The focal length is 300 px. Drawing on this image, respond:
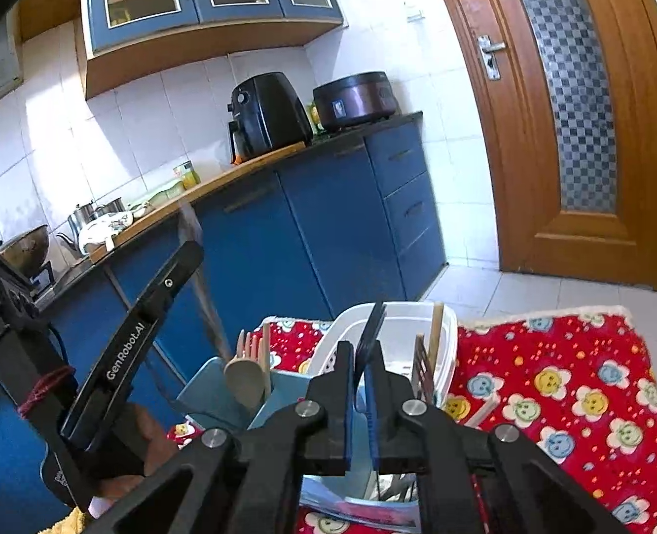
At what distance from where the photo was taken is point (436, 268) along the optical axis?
140.9 cm

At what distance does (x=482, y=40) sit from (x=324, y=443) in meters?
1.245

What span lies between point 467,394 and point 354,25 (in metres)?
1.479

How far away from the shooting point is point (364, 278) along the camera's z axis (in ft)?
3.356

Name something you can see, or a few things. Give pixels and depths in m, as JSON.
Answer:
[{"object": "blue holder", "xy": [205, 389], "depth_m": 0.226}, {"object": "wooden spoon", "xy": [244, 379], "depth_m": 0.186}]

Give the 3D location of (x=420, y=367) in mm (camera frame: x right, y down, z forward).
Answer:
(41, 45, 127)

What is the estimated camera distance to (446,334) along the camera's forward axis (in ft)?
0.809

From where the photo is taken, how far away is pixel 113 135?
0.798m

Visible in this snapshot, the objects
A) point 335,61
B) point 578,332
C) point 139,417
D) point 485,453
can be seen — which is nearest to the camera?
point 485,453

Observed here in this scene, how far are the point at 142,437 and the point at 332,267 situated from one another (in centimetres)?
79.7

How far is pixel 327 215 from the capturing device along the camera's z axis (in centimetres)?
87.4

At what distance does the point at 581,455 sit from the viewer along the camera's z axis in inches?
5.88

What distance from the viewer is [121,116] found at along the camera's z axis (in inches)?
31.54

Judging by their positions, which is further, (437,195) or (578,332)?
(437,195)

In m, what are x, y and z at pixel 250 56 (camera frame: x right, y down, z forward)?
(-0.375, -0.957, 1.107)

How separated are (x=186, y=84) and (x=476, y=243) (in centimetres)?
146.0

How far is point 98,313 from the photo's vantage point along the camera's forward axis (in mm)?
472
